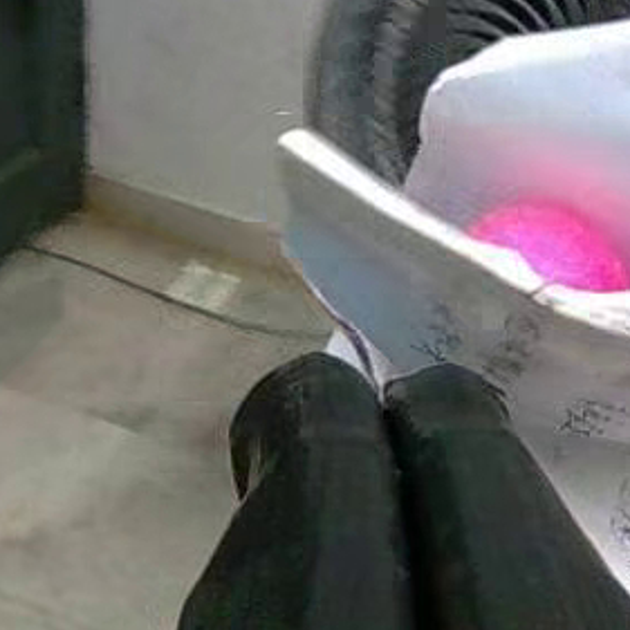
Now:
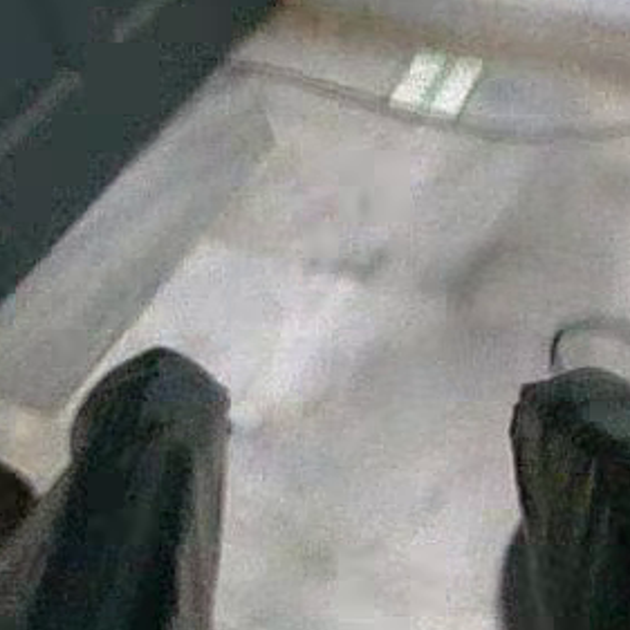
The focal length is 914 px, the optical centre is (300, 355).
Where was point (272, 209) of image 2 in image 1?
[59, 366]
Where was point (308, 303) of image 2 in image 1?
[84, 444]
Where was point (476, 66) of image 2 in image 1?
[237, 276]
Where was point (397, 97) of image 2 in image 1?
[171, 293]
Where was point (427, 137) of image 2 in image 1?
[192, 327]
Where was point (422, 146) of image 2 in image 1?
[188, 333]
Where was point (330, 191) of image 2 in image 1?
[110, 357]
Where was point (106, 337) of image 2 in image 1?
out of view
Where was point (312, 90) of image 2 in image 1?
[103, 277]
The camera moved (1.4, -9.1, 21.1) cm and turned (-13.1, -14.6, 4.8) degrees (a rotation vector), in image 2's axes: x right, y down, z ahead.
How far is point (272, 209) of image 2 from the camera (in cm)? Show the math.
In image 1: (59, 366)
Lens distortion: small
Corrected for the turn = (59, 366) rotated by (13.1, 14.6, -4.8) degrees = (288, 167)
Shift in y = 167 − 209 = -42 px
Pixels from centre = 167 − 355 = -188 px
Depth = (focal length × move down − pixels from centre × move ahead) ÷ shift = (914 × (-9.1) − (-188) × 21.1) ÷ (-42) = (-8317.4 − (-3966.8)) ÷ (-42) = -4350.6 ÷ (-42) = 103.6 cm
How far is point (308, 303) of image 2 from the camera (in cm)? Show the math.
In image 1: (84, 444)
Lens distortion: small
Corrected for the turn = (84, 444) rotated by (13.1, 14.6, -4.8) degrees = (321, 241)
Shift in y = 241 − 303 = -62 px
Pixels from centre = 241 − 355 = -114 px
Depth = (focal length × move down − pixels from centre × move ahead) ÷ shift = (914 × (-9.1) − (-114) × 21.1) ÷ (-62) = (-8317.4 − (-2405.4)) ÷ (-62) = -5912 ÷ (-62) = 95.4 cm
